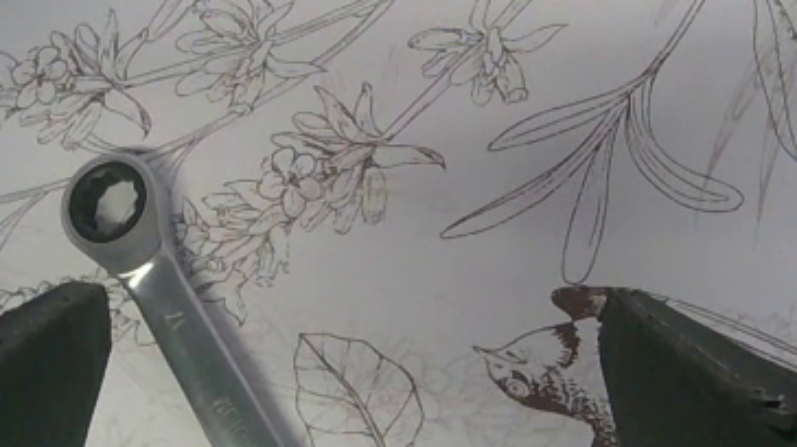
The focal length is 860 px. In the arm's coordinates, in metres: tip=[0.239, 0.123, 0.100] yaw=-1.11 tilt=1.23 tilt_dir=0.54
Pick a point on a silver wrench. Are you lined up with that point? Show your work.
Silver wrench: at (112, 200)
Where the gripper would land if lowered straight down: (422, 383)
Offset right in the picture ~ -0.098 m
Offset up in the picture ~ 0.060 m
Picture right, in the arm's axes = (cos(yaw), sin(yaw)) = (cos(-1.11), sin(-1.11)) = (0.445, -0.896)
Picture up, in the arm's axes = (-sin(yaw), cos(yaw)) = (0.896, 0.445)
Move = offset right * picture right + offset up * picture up = -0.098 * (0.445, -0.896) + 0.060 * (0.896, 0.445) = (0.010, 0.115) m
Goal = tip + move = (0.239, 0.123) + (0.010, 0.115) = (0.249, 0.238) m
Distance to move = sqrt(0.010**2 + 0.115**2) = 0.115 m
Lined up (within 0.02 m)? 0.115 >= 0.02, so no
